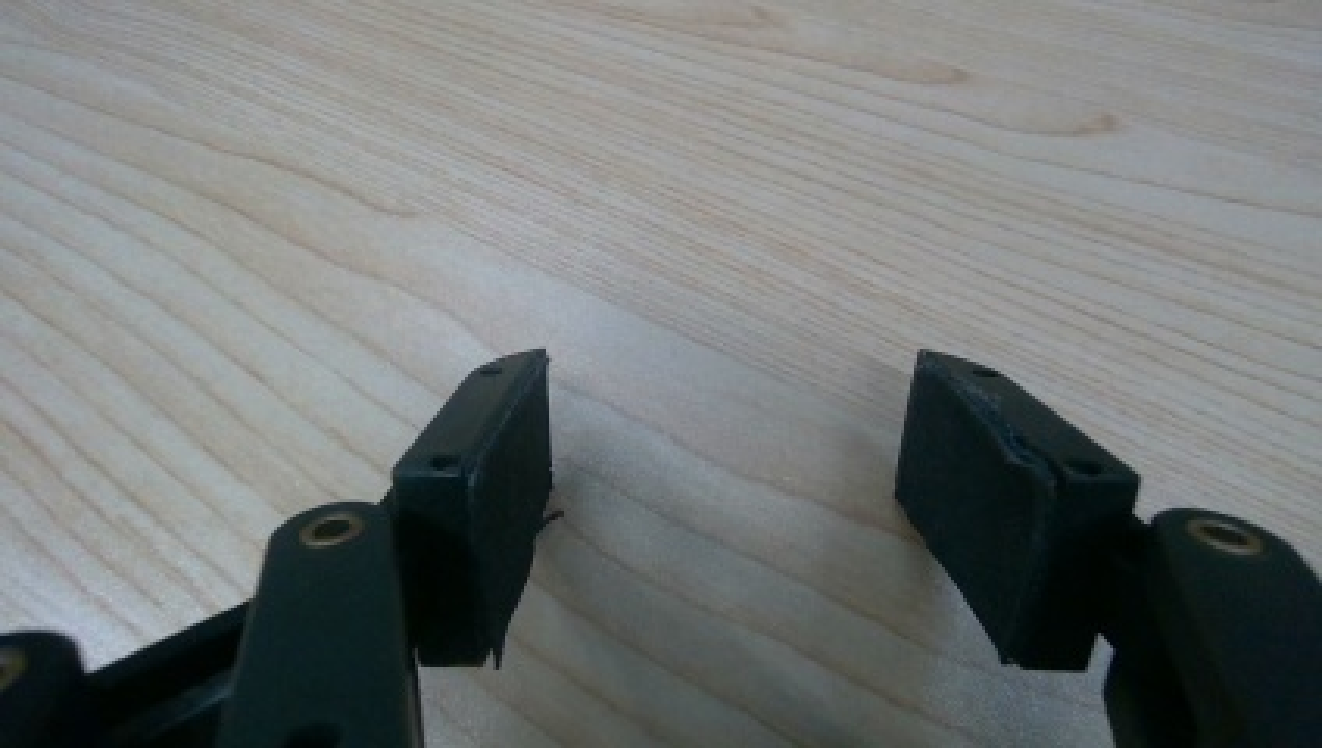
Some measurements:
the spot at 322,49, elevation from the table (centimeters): 0.0
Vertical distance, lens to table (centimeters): 10.3
